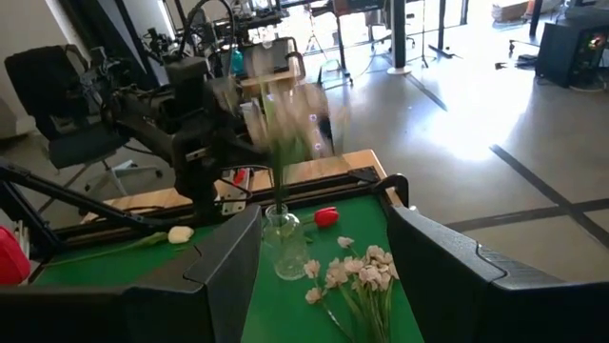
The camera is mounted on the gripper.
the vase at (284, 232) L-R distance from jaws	0.041 m to the left
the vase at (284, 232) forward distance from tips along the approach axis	0.311 m
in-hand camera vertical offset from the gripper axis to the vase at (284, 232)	0.202 m down
